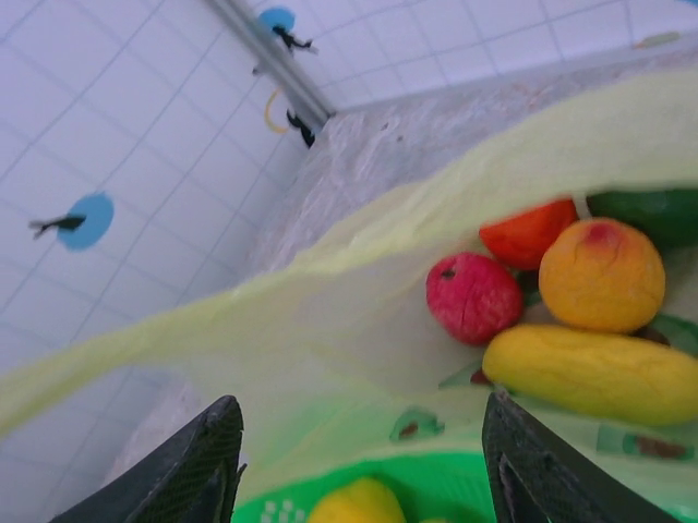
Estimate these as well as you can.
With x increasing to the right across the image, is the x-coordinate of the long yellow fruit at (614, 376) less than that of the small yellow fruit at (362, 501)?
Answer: no
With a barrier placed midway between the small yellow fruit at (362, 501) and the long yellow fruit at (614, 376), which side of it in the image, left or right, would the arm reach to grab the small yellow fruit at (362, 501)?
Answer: left
